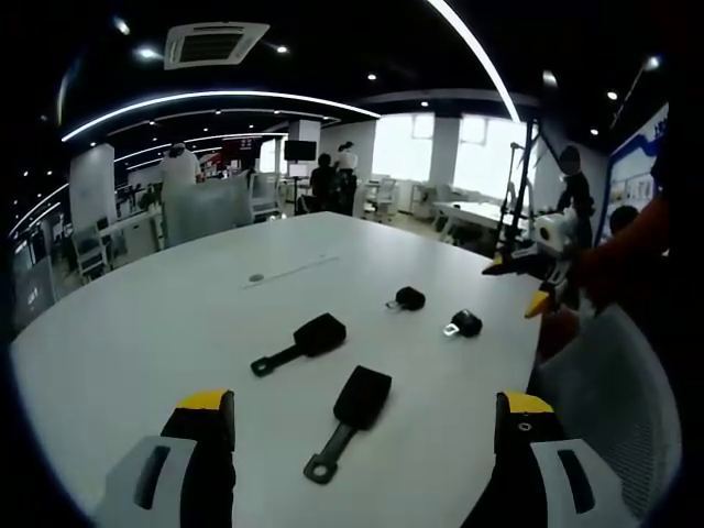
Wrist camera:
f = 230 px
**Question:** Estimate the camera's range to the spot at (227, 123).
1) 236 centimeters 2) 448 centimeters 3) 124 centimeters 4) 852 centimeters
**Answer:** 2

**Question:** depth from camera for the spot at (515, 341)
1) 57 centimeters 2) 37 centimeters
**Answer:** 2

**Question:** distance from camera to the spot at (502, 155)?
1) 331 centimeters 2) 682 centimeters 3) 161 centimeters 4) 78 centimeters
**Answer:** 1

**Question:** Report the depth value at the spot at (424, 103).
1) 199 centimeters 2) 102 centimeters 3) 53 centimeters 4) 386 centimeters
**Answer:** 4

**Question:** How far back from the lens is the spot at (359, 452)?
1) 10 centimeters 2) 41 centimeters 3) 5 centimeters 4) 20 centimeters
**Answer:** 4

**Question:** Give me the range from the camera to the spot at (486, 136).
1) 337 centimeters 2) 628 centimeters 3) 181 centimeters
**Answer:** 1

**Question:** how far away is the spot at (486, 136) from the spot at (359, 452)
1) 302 centimeters 2) 815 centimeters 3) 184 centimeters 4) 496 centimeters
**Answer:** 4

